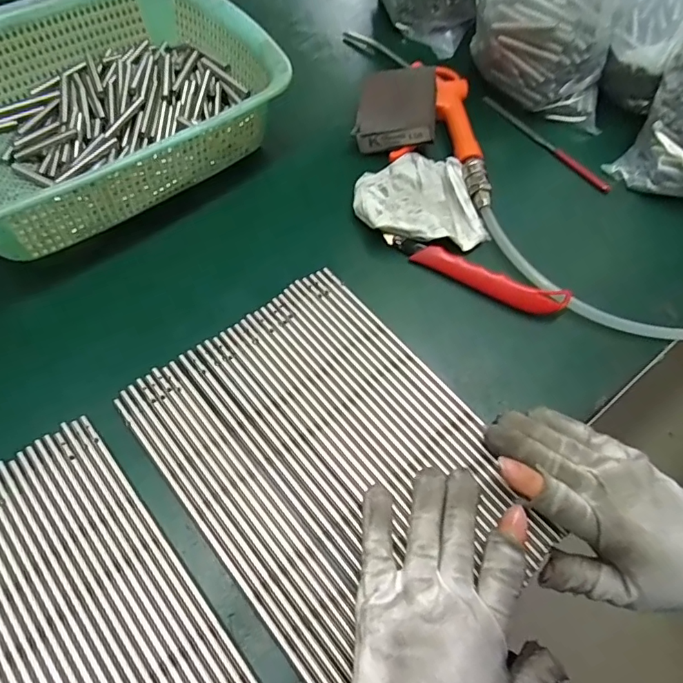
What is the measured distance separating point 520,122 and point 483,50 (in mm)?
82

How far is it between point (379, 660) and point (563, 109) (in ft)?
1.651

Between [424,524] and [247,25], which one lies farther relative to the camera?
[247,25]

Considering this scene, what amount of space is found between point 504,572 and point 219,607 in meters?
0.162

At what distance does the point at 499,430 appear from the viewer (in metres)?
0.313

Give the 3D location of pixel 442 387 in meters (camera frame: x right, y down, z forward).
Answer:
(0.071, 0.032, 0.341)

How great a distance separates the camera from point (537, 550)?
0.293m

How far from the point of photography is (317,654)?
10.38 inches

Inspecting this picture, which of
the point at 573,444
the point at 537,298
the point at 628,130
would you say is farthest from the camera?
the point at 628,130

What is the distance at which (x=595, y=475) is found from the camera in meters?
0.294

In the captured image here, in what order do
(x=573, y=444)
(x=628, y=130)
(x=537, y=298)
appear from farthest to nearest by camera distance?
1. (x=628, y=130)
2. (x=537, y=298)
3. (x=573, y=444)

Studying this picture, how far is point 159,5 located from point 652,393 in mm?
1328

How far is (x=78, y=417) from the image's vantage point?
0.321m

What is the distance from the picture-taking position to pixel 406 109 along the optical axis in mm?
420

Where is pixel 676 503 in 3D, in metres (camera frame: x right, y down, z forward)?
(0.203, 0.098, 0.292)

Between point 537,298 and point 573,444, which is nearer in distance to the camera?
point 573,444

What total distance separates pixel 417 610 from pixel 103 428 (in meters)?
0.224

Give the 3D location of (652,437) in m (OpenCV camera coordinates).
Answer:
(0.810, 0.248, 1.254)

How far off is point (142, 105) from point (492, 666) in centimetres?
48.5

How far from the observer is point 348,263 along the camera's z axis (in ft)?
1.282

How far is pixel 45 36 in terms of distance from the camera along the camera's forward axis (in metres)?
0.442

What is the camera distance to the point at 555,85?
0.461m
